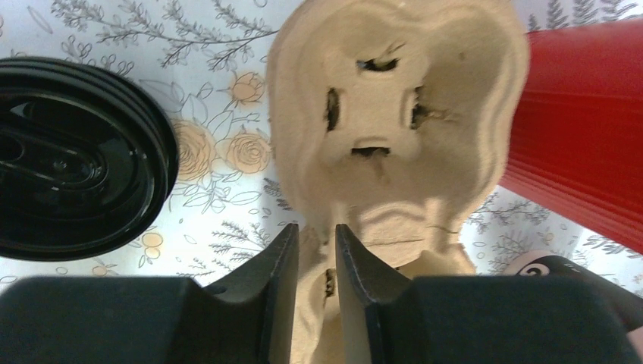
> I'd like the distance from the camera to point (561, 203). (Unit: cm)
About 16.6 centimeters.
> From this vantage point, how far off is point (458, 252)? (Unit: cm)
About 16.0 centimeters.
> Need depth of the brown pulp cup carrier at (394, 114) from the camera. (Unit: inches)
About 6.8 inches.
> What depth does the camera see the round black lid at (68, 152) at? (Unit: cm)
About 14.4 centimeters.
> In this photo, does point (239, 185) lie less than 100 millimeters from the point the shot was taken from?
No.
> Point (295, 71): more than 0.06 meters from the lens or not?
Yes.
